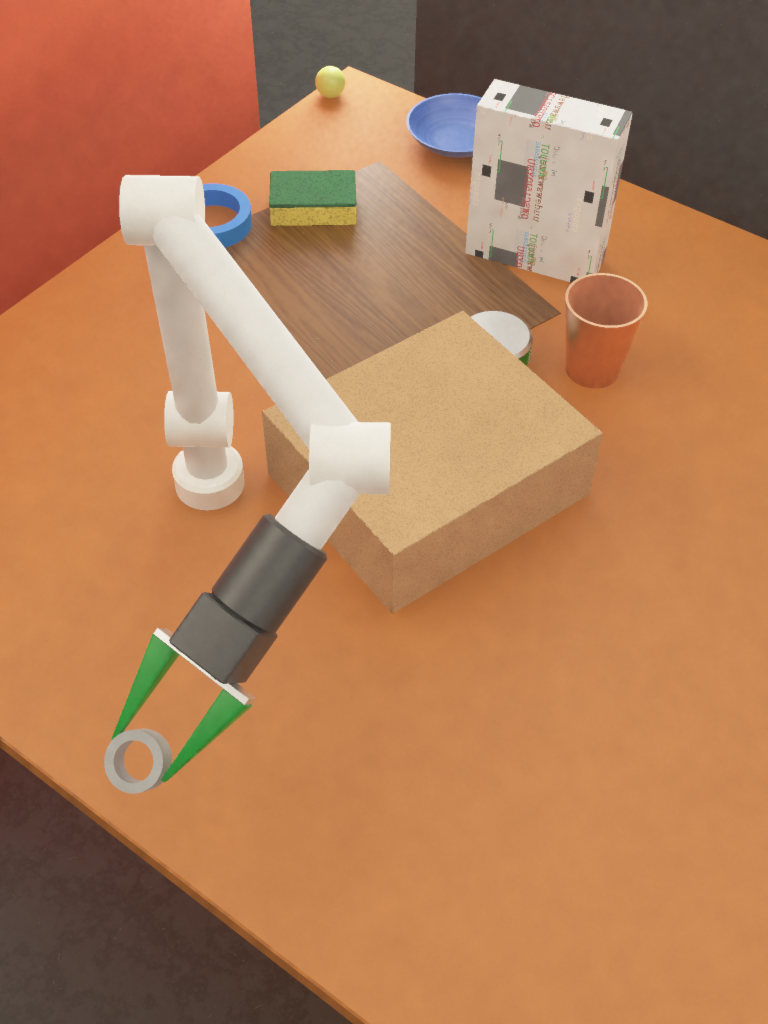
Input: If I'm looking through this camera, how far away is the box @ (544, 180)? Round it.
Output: around 1.4 meters
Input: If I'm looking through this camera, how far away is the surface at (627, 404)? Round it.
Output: around 1.3 meters
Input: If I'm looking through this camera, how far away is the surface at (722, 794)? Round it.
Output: around 1.0 meters
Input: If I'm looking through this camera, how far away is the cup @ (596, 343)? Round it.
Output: around 1.3 meters
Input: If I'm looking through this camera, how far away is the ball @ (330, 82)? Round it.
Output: around 1.7 meters
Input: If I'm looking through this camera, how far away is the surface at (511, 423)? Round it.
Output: around 1.2 meters
